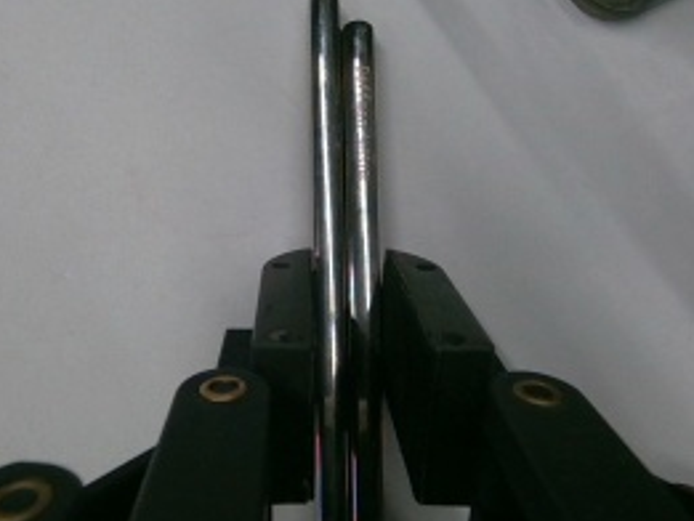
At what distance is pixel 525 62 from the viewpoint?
0.131 m

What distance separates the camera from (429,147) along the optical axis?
0.401 ft

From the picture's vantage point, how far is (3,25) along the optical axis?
123 mm

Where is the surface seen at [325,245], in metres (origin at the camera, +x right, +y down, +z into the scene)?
(-0.004, -0.002, 0.095)

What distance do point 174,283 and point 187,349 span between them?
13mm

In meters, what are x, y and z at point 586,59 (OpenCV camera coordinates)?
(0.052, -0.044, 0.133)

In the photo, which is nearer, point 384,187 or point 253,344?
point 253,344

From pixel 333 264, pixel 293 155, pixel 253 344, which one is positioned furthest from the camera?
pixel 293 155

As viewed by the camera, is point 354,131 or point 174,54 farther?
point 174,54

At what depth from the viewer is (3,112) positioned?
0.116 metres

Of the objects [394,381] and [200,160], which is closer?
[394,381]

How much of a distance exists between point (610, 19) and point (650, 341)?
2.88 inches

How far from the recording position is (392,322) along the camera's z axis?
0.087m

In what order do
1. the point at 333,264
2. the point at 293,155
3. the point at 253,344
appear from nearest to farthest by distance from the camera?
the point at 253,344 → the point at 333,264 → the point at 293,155

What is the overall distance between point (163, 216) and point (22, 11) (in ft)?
0.205

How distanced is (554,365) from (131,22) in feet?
0.375

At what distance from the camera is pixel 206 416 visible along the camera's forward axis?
61 millimetres

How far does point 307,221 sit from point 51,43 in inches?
2.98

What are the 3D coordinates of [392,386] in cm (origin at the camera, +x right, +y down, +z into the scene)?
(0.6, 1.9, 8.7)

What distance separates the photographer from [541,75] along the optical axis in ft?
0.426

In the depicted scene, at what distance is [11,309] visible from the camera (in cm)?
10.4

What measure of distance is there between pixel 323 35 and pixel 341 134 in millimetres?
21

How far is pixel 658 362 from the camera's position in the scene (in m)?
0.112
